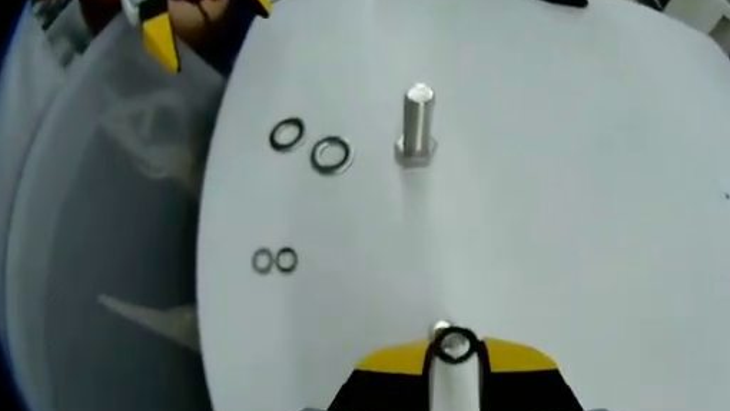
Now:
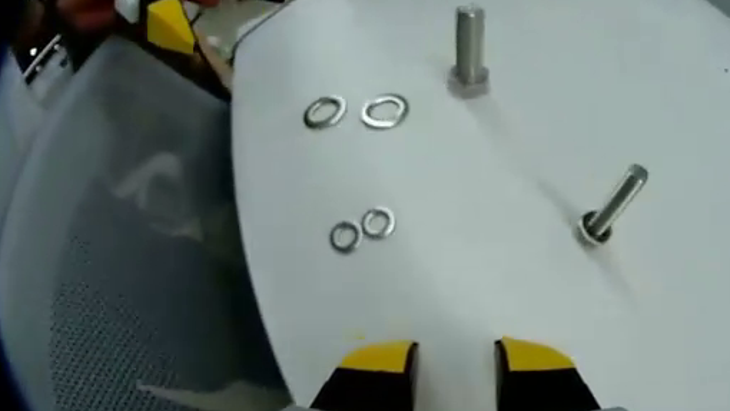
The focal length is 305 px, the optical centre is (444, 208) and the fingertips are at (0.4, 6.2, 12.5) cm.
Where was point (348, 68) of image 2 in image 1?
[327, 89]
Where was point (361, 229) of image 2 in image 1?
[275, 260]
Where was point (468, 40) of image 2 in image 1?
[415, 121]
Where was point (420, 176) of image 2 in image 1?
[331, 233]
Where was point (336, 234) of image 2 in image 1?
[259, 257]
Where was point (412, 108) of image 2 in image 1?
[355, 160]
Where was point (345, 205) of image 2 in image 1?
[270, 235]
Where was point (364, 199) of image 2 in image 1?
[283, 236]
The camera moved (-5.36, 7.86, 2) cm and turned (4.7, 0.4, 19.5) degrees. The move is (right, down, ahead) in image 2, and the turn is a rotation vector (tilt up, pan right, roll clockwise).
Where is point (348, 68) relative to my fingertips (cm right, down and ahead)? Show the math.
Match in image 1: (327, 89)
Lens distortion: too large to triangulate
Depth: about 24.3 cm
Right of the camera: about -8.6 cm
Down from the camera: about -12.7 cm
Offset = (right, down, depth) - fingertips = (-8.6, -12.7, 24.3) - (0.4, 6.2, 12.5) = (-9.0, -18.9, 11.8) cm
Is that point where the fingertips would close? no
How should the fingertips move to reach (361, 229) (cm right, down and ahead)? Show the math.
Match in image 1: (275, 260)
Lens distortion: too large to triangulate
Depth: about 16.5 cm
Right of the camera = (x - centre x) * depth / focal length = (361 - 444) * 16.5 / 305 = -4.5 cm
Down from the camera = (y - centre y) * depth / focal length = (229 - 208) * 16.5 / 305 = 1.1 cm
Offset = (right, down, depth) - fingertips = (-4.5, 1.1, 16.5) - (0.4, 6.2, 12.5) = (-4.9, -5.1, 4.0) cm
Is that point where the fingertips would close? no
